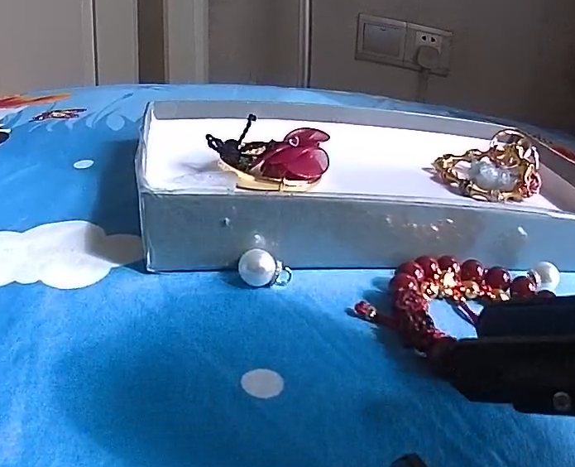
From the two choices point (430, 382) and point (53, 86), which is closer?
point (430, 382)

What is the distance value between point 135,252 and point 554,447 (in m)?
0.177

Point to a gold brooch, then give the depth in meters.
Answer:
(495, 171), 0.309 meters

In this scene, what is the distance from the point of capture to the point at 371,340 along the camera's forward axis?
0.565ft

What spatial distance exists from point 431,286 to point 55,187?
206 millimetres

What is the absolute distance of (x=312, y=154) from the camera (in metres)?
0.275

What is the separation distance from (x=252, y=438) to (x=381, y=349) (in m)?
0.061

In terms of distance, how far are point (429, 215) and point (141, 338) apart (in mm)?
124

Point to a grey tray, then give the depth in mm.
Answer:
[338,225], 201 mm

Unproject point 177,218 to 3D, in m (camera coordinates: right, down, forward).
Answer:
(-0.040, -0.006, 0.185)

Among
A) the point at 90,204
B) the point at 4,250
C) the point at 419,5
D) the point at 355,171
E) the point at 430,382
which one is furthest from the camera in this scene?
the point at 419,5

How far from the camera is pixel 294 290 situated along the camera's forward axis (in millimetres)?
195

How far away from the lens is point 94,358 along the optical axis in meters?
0.147

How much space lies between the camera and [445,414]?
14.3cm

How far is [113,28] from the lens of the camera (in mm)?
848

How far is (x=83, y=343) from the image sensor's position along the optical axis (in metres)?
0.152

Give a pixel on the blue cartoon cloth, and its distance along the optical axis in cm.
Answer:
[90,416], 12.5 cm

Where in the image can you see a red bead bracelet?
[446, 283]

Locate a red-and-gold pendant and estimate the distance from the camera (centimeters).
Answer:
[276,163], 26.8 centimeters

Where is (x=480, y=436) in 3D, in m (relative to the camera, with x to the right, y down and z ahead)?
(0.060, 0.056, 0.136)

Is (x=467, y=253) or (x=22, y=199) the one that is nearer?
(x=467, y=253)

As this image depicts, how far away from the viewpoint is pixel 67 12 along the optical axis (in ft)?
2.731
